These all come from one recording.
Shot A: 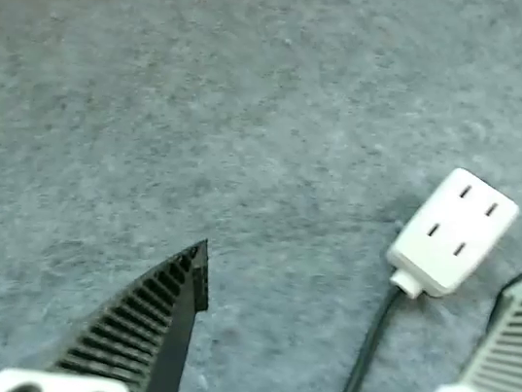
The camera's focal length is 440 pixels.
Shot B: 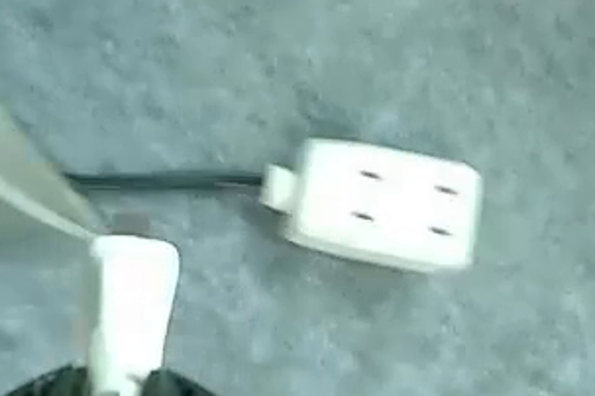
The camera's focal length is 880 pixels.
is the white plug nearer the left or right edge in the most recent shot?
Right

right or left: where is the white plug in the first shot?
Right

